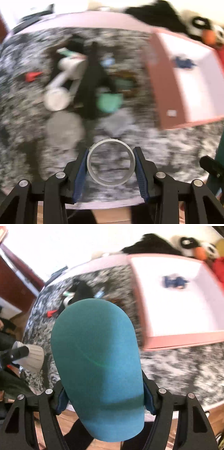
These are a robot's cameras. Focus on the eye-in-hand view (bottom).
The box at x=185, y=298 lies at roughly 0.37 m from the camera.
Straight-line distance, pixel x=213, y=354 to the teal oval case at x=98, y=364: 0.39 m.
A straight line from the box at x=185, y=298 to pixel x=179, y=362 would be 0.23 m long.
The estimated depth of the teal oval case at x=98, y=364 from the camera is 0.07 m.
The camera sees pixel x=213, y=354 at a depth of 0.29 m.
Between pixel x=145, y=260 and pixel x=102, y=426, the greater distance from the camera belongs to pixel x=145, y=260.
